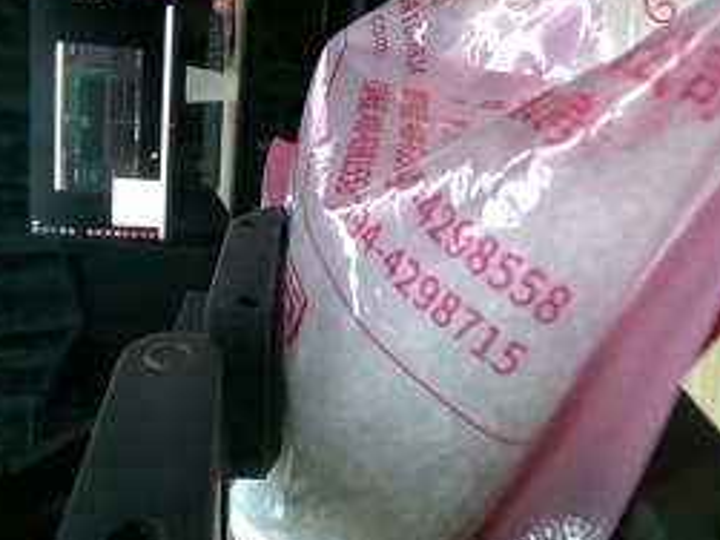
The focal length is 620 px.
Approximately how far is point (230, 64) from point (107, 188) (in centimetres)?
73.2

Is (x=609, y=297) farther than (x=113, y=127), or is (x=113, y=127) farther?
(x=113, y=127)

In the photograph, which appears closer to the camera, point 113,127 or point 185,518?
point 185,518

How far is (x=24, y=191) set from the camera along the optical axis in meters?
2.026

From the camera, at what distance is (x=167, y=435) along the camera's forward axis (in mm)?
62

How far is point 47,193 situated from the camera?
72.90 inches

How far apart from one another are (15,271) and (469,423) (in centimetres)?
234.7

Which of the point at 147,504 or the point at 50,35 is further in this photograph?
the point at 50,35

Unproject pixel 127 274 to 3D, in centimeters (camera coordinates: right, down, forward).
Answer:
(-75.3, 1.4, 196.3)

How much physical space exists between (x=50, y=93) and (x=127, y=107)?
23.5cm

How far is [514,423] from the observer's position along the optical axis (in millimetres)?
64

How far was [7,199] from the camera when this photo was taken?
6.649 ft

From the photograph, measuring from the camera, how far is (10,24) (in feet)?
6.306

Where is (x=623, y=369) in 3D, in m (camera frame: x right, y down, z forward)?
(0.025, 0.009, 0.062)

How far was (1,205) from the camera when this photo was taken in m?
2.028

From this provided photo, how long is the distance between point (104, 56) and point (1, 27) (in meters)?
0.450

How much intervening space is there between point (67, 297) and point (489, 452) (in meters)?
2.298

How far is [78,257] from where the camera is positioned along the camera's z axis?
194.1cm

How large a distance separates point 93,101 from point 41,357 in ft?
3.098

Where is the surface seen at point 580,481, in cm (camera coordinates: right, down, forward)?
(2.2, 2.1, 6.4)

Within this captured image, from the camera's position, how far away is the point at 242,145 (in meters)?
1.299
